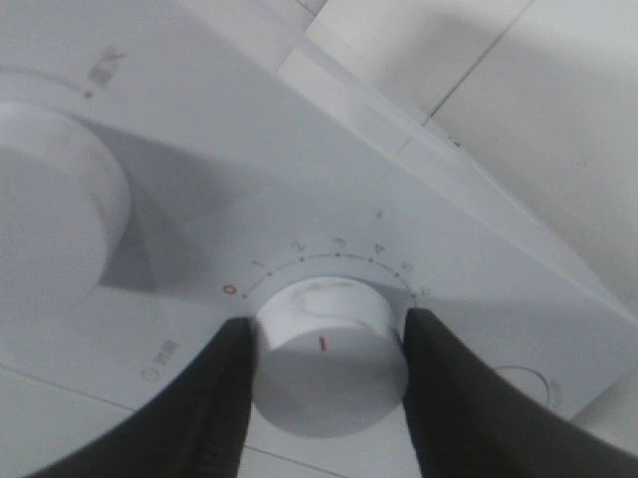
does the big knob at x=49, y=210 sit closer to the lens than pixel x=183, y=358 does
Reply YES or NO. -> YES
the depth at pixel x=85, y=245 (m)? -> 0.090 m
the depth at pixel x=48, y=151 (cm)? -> 8.4 cm
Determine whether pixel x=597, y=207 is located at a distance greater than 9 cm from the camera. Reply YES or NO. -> YES
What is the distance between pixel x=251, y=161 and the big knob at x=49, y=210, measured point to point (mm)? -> 38 mm
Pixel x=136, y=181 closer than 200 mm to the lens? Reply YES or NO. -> YES
